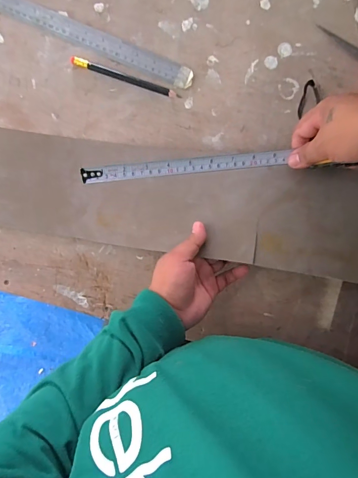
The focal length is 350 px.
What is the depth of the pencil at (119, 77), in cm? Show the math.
Opposite edges: (70, 59), (179, 96)
Physical size across the line of sight ≈ 15.6 cm
Size in the image = sqrt((179 - 70)^2 + (96 - 59)^2) = 115 px
Depth = focal length * physical size / size in the image = 350 * 15.6 / 115 = 47.5 cm
